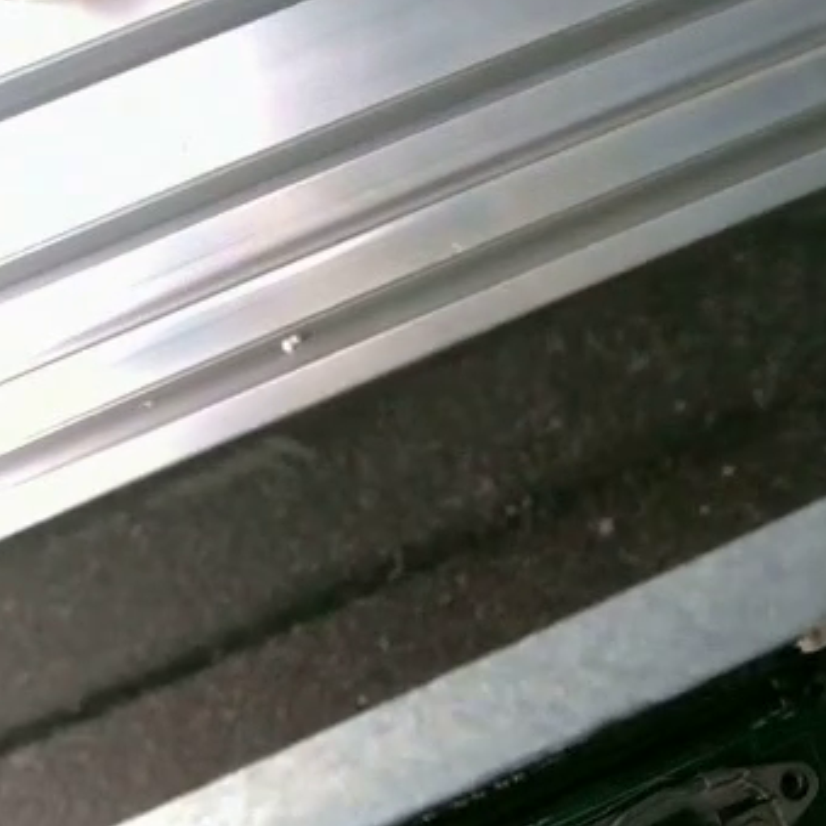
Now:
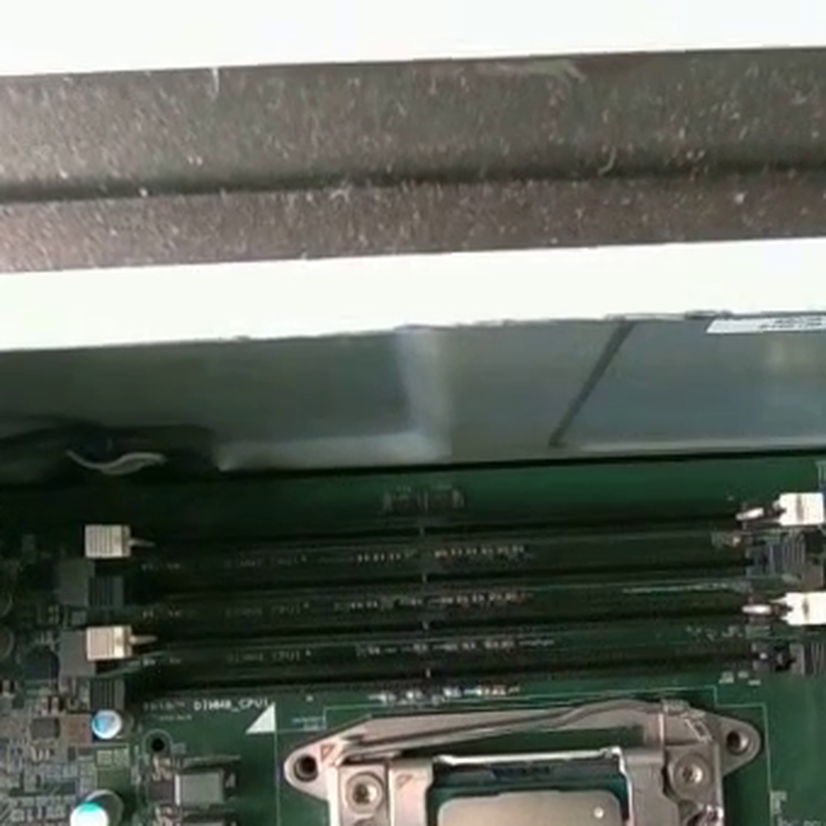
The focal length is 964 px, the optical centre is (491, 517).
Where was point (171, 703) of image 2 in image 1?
out of view
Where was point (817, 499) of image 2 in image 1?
hidden
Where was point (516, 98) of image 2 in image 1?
[223, 524]
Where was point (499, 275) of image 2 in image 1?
[301, 783]
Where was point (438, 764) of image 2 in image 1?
out of view
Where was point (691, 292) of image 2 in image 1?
[587, 695]
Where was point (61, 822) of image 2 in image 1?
out of view
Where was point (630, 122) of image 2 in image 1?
[405, 493]
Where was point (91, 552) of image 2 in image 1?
out of view
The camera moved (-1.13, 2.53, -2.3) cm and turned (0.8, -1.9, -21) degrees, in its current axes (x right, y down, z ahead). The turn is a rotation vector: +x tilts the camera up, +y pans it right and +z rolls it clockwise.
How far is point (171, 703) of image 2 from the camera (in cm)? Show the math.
In image 1: out of view, so can't triangulate
Estimated depth ≈ 20.8 cm
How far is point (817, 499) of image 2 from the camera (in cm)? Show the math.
In image 1: hidden, so can't triangulate
Estimated depth ≈ 19.8 cm
